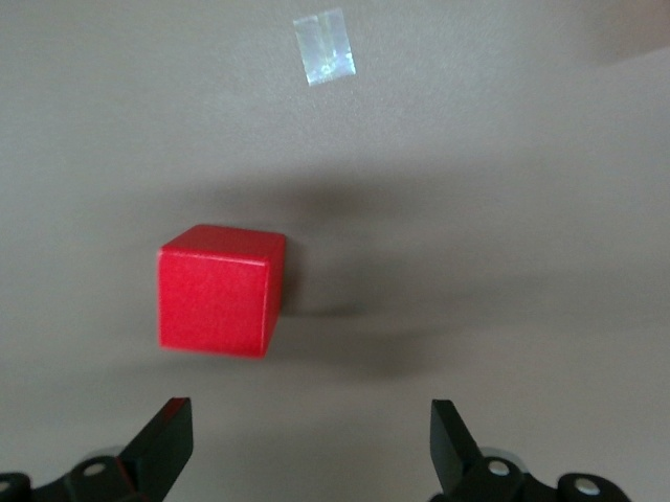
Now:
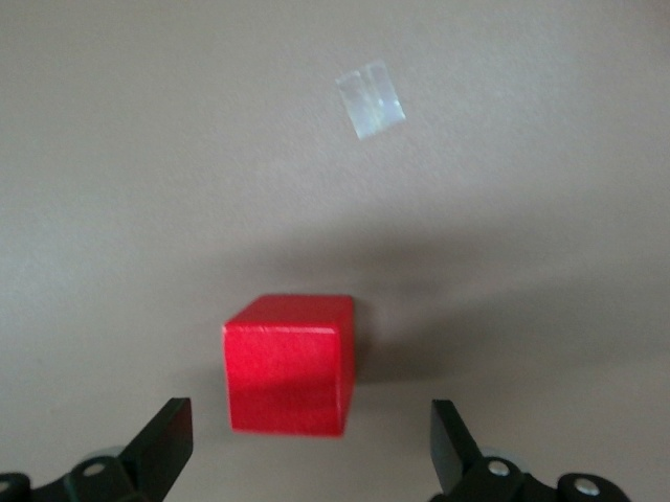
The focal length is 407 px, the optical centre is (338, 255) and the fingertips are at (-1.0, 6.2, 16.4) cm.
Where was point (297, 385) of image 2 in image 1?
[226, 310]
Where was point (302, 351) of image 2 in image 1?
[232, 280]
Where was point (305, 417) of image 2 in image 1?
[230, 339]
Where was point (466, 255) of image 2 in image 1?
[399, 207]
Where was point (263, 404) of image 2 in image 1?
[191, 324]
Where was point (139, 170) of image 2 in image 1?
[76, 80]
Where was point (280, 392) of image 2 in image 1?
[208, 315]
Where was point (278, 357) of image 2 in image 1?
[210, 283]
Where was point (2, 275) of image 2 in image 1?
out of view
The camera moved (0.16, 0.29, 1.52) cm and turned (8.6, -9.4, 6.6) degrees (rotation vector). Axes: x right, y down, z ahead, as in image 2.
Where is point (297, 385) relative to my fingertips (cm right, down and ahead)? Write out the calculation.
Match in image 1: (226, 310)
Lens distortion: small
Corrected for the turn = (226, 310) rotated by (-8.6, 9.4, -6.6) degrees = (303, 380)
Parallax in x = 303 - 297 = 6 px, too small to triangulate
Estimated depth ≈ 15.6 cm
Right of the camera = (x - centre x) · depth / focal length = (297 - 338) · 15.6 / 407 = -1.6 cm
Down from the camera = (y - centre y) · depth / focal length = (385 - 255) · 15.6 / 407 = 5.0 cm
From the fingertips = (right, down, depth) - fingertips = (-1.6, 5.0, 15.6) - (-1.0, 6.2, 16.4) = (-0.6, -1.2, -0.8) cm
Would closing now pinch that exact spot? maybe
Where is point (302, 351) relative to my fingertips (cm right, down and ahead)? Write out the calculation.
Match in image 1: (232, 280)
Lens distortion: small
Corrected for the turn = (232, 280) rotated by (-8.6, 9.4, -6.6) degrees = (306, 349)
Parallax in x = 306 - 302 = 4 px, too small to triangulate
Estimated depth ≈ 15.4 cm
Right of the camera = (x - centre x) · depth / focal length = (302 - 338) · 15.4 / 407 = -1.4 cm
Down from the camera = (y - centre y) · depth / focal length = (351 - 255) · 15.4 / 407 = 3.6 cm
From the fingertips = (right, down, depth) - fingertips = (-1.4, 3.6, 15.4) - (-1.0, 6.2, 16.4) = (-0.4, -2.6, -1.0) cm
Would closing now pinch that exact spot? no
